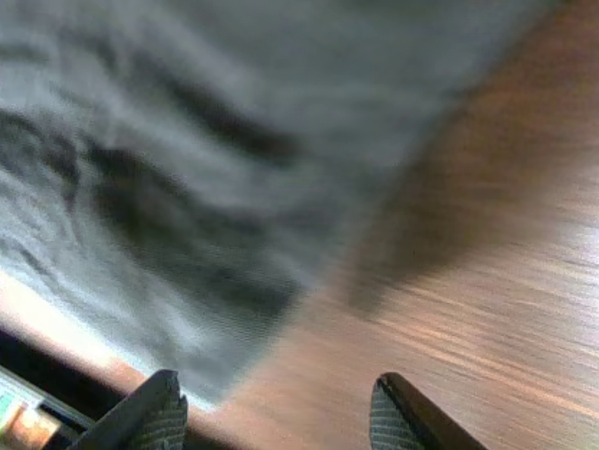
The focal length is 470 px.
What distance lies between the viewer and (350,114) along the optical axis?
0.239 feet

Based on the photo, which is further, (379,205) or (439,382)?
(439,382)

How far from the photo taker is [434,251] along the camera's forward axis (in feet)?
0.275

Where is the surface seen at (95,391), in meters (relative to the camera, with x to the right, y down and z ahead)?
(-0.115, 0.094, 0.257)

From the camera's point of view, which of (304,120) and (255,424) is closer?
(304,120)

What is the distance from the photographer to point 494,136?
65mm

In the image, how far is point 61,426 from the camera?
252 millimetres

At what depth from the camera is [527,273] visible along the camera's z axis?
7.8 centimetres

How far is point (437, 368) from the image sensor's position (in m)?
0.106

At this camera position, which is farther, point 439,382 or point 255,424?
point 255,424

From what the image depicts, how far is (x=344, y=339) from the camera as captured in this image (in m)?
0.115

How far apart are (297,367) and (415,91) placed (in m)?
0.093

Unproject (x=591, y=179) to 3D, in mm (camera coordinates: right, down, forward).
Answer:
(38, -6, 63)

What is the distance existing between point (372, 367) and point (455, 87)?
0.076m

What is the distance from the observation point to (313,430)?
0.532 feet

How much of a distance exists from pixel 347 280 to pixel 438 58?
51 millimetres

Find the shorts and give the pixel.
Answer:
(179,182)
